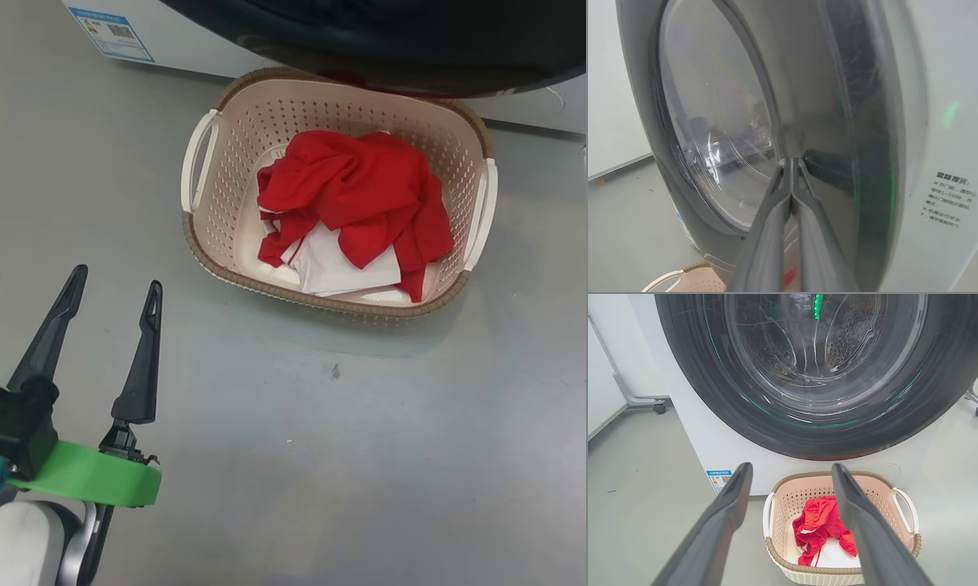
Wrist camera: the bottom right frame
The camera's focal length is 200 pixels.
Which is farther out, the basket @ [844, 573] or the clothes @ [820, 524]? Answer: The clothes.
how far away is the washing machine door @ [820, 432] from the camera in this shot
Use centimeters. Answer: 39.7 centimeters.
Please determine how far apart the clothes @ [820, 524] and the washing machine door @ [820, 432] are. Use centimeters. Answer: 18.2 centimeters.
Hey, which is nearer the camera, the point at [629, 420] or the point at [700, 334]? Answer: The point at [700, 334].
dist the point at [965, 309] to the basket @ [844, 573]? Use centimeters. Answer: 43.5 centimeters.
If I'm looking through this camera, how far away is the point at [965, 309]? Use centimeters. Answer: 25.6 centimeters.
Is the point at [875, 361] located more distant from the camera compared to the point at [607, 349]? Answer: Nope.
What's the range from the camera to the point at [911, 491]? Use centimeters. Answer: 58.8 centimeters.
